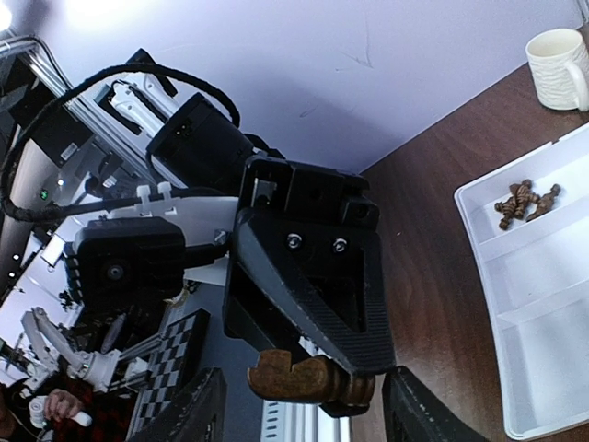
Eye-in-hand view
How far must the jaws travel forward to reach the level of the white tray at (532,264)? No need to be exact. 14 centimeters
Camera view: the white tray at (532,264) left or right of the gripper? right
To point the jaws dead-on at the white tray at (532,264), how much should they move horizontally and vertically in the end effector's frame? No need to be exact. 22 centimeters to the right, 5 centimeters down
